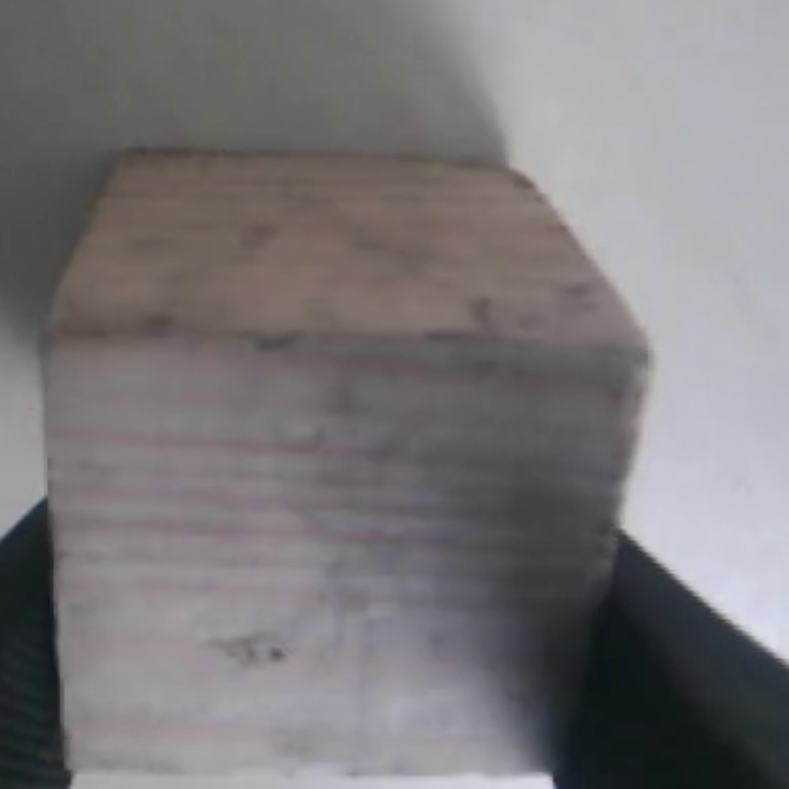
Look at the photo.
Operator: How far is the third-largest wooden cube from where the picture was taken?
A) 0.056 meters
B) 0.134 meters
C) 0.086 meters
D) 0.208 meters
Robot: C
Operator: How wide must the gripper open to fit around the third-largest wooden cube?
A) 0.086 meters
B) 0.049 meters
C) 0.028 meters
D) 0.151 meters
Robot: B
